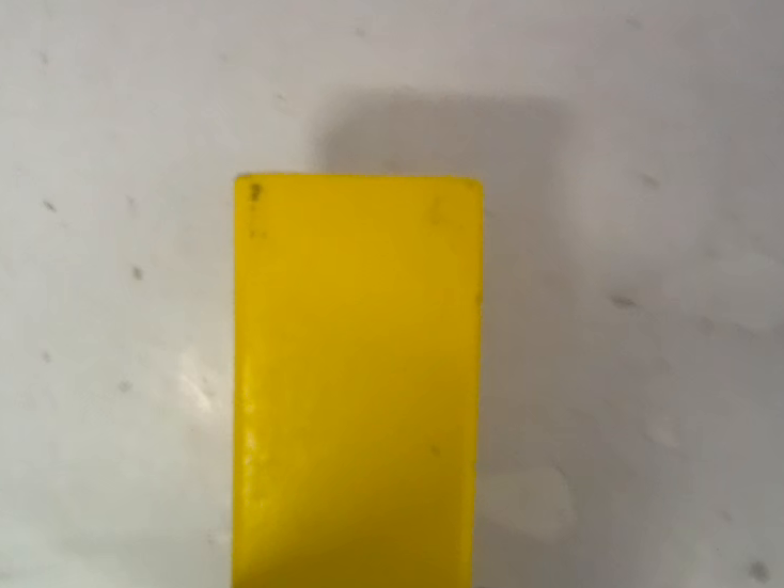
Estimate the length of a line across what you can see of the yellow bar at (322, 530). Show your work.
Real span ≈ 2.8 cm
Endpoints: (234, 530), (471, 531)
Apparent span = √((471 − 234)² + (531 − 530)²) = 237 px
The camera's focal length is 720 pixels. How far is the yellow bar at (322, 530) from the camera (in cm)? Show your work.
Depth = focal length × real span / apparent span = 720 × 2.8 / 237 = 8.5 cm
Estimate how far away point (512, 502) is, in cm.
11.1
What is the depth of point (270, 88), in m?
0.110
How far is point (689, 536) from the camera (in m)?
0.107
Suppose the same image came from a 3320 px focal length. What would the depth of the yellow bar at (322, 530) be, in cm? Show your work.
Depth = focal length × real span / apparent span = 3320 × 2.8 / 237 = 39.2 cm
